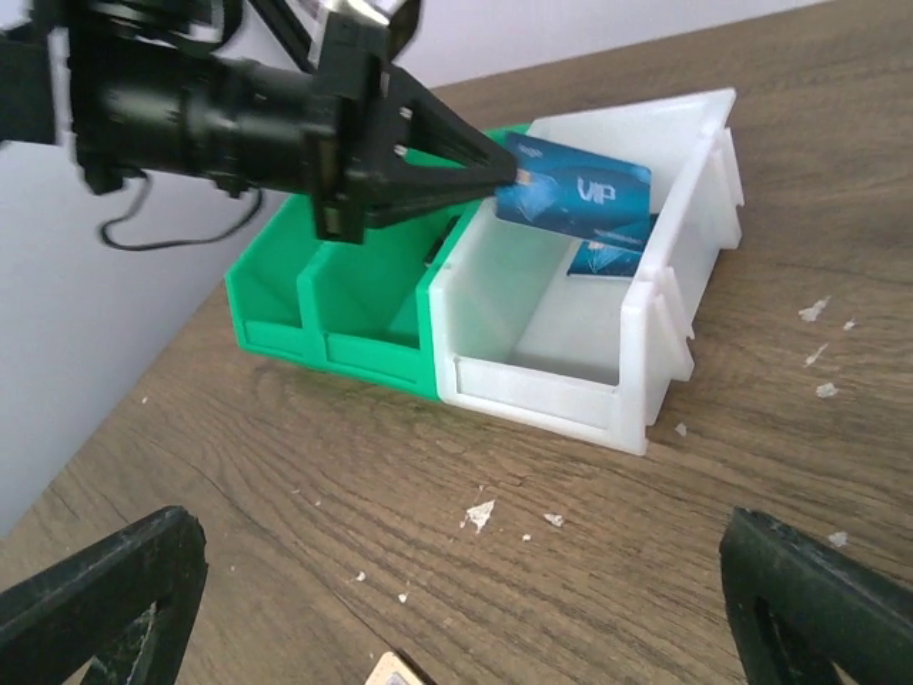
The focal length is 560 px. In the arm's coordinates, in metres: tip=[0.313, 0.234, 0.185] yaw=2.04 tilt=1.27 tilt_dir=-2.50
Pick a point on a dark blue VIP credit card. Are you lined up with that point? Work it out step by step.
Dark blue VIP credit card: pixel (575, 197)
Where the gripper would land if lowered vertically: below the picture
Error right in the picture ≈ 0.023 m
Error up in the picture ≈ 0.215 m
Picture right, in the arm's axes = (cos(yaw), sin(yaw)) = (cos(2.04), sin(2.04)) = (-0.452, 0.892)
Picture up, in the arm's axes = (-sin(yaw), cos(yaw)) = (-0.892, -0.452)
Move = error right × picture right + error up × picture up = 0.023 × (-0.452, 0.892) + 0.215 × (-0.892, -0.452) = (-0.202, -0.077) m
Goal = tip + move = (0.313, 0.234) + (-0.202, -0.077) = (0.111, 0.157) m
Length of the move = √((-0.202)² + (-0.077)²) = 0.216 m
Lined up (within 0.02 m)? 0.216 ≥ 0.02, so no
